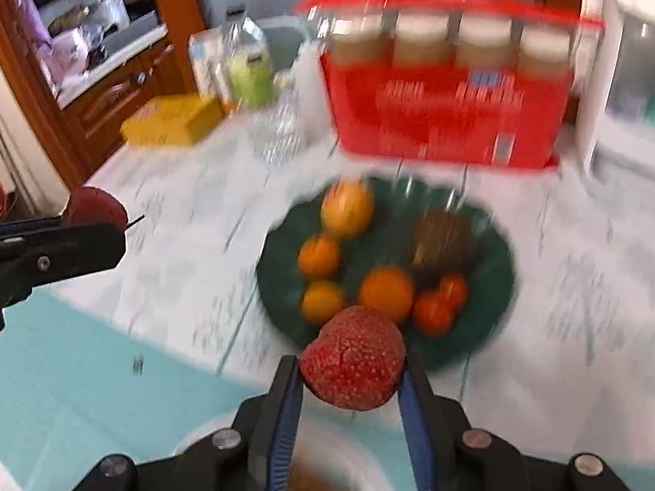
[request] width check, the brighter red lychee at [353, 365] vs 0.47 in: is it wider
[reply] Yes.
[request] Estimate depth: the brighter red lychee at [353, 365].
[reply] Approximately 0.105 m.
